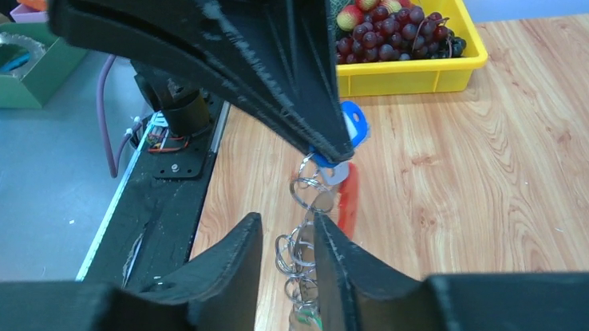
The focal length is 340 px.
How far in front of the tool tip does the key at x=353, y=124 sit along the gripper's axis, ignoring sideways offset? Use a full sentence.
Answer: Only counting the approach direction, the key at x=353, y=124 is forward of the fingertip plane by 5.3 centimetres.
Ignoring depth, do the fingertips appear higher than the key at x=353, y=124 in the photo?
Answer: Nope.
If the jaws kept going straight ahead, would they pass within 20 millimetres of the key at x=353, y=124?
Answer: Nope
